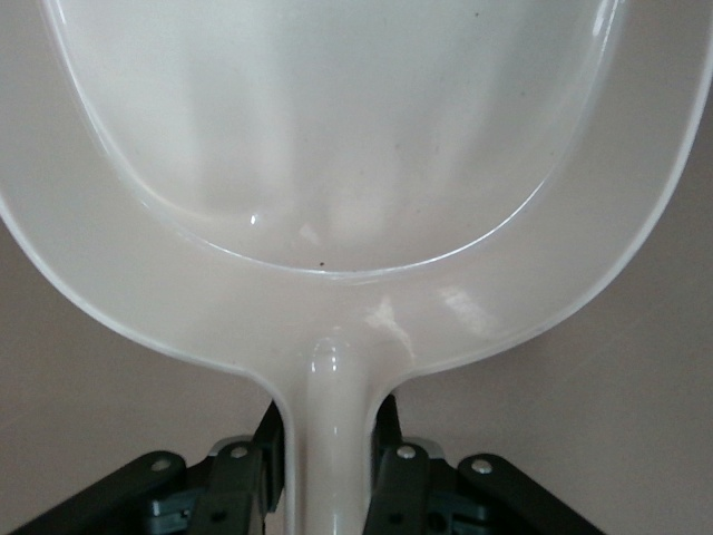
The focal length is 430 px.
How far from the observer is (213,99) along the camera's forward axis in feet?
0.58

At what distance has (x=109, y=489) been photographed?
3.93 inches

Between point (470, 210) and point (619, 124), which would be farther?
point (470, 210)

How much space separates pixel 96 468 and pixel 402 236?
198mm

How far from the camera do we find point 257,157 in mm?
183

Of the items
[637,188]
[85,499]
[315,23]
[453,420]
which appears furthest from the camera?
[453,420]

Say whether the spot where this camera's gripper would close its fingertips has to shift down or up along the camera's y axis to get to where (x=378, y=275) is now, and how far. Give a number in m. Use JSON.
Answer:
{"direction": "up", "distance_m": 0.061}

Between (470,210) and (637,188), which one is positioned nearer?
(637,188)

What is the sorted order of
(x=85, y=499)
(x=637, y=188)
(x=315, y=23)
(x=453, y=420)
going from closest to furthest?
(x=85, y=499)
(x=637, y=188)
(x=315, y=23)
(x=453, y=420)

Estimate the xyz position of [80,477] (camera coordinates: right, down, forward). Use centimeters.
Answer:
(-14.6, 10.8, 22.4)

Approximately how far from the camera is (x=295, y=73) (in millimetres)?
173

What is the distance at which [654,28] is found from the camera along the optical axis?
146mm

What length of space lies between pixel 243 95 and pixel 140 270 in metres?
0.08

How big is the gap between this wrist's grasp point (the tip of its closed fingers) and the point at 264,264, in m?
0.08

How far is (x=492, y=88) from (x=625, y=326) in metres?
0.12

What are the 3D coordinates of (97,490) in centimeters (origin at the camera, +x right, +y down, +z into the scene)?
(-6.1, 5.1, 10.0)

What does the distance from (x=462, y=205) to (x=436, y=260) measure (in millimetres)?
26

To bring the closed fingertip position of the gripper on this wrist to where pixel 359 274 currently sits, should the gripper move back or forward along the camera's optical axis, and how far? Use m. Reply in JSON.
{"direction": "forward", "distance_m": 0.027}

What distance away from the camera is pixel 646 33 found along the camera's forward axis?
14.8cm

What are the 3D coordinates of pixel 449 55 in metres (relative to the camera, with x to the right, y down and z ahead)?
(0.036, -0.086, 0.170)

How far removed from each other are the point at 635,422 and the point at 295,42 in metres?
0.23

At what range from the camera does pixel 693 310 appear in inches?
7.57

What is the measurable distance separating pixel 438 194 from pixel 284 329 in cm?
8.6

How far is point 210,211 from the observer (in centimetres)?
18.8

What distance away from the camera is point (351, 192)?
18.7 centimetres

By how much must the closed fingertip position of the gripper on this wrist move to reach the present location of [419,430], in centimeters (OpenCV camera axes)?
(4.0, 1.6, 4.8)

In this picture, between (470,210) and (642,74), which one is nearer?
(642,74)
